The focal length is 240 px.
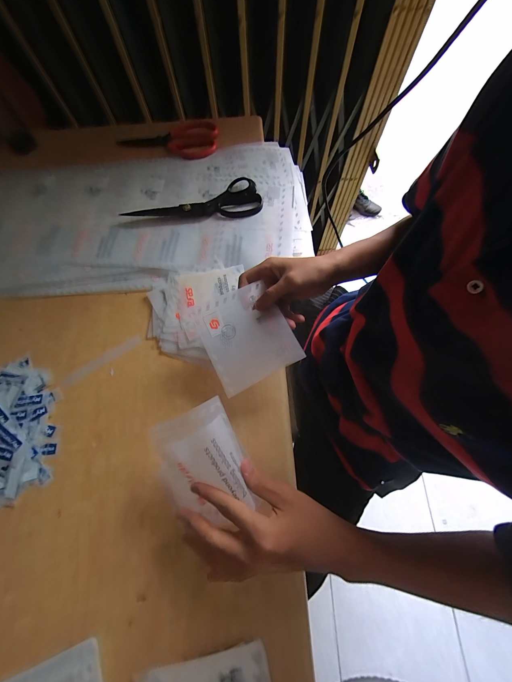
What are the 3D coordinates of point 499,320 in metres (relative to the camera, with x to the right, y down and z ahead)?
(0.172, -0.015, 0.169)

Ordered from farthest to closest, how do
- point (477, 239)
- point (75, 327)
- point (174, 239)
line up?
point (174, 239) → point (75, 327) → point (477, 239)

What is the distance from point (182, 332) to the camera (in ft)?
1.164

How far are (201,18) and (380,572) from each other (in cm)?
108.6

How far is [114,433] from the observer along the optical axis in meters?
0.315

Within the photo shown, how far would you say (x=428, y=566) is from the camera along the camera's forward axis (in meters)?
0.228

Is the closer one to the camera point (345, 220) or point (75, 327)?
point (75, 327)

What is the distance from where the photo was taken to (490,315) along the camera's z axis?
173 millimetres

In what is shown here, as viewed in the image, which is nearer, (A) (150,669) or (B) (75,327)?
(A) (150,669)

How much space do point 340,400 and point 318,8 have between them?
841mm

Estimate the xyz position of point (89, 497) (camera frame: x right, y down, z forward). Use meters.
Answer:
(-0.204, 0.193, 0.291)

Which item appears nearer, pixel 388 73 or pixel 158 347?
pixel 158 347

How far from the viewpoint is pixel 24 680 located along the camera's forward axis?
23.1cm

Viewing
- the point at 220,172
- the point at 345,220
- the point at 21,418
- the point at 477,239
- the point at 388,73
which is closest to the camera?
the point at 477,239

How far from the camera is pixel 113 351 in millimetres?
353

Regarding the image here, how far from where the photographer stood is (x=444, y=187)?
0.748 feet

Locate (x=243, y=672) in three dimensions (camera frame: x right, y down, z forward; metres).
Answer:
(-0.013, 0.327, 0.234)

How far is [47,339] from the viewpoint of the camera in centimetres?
36.3

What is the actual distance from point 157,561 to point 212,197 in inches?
21.59

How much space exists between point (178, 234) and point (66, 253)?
186 mm

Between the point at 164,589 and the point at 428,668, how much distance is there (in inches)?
45.42

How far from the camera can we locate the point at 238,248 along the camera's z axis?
15.98 inches

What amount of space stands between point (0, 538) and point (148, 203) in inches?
20.59
